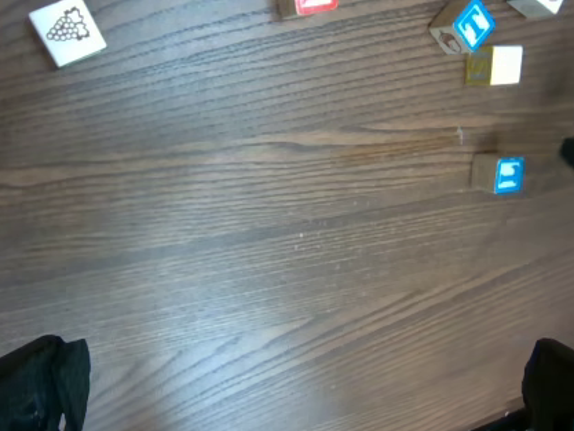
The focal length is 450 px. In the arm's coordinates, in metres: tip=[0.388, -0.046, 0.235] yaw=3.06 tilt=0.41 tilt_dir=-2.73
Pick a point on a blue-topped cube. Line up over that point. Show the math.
Blue-topped cube: pixel (461, 25)
Spot straight below the gripper: (161, 166)
Error right in the image ≈ 0.222 m
Error up in the image ≈ 0.101 m
Image right, in the arm's axes = (cos(yaw), sin(yaw)) = (cos(3.06), sin(3.06)) = (-0.997, 0.082)
Image up, in the arm's axes = (-sin(yaw), cos(yaw)) = (-0.082, -0.997)
Move = error right × image right + error up × image up = 0.222 × (-0.997, 0.082) + 0.101 × (-0.082, -0.997) = (-0.230, -0.082) m
New position = tip + move = (0.388, -0.046) + (-0.230, -0.082) = (0.158, -0.128) m
Distance to move = √((-0.230)² + (-0.082)²) = 0.244 m
Lined up already (within 0.02 m)? 0.244 ≥ 0.02, so no
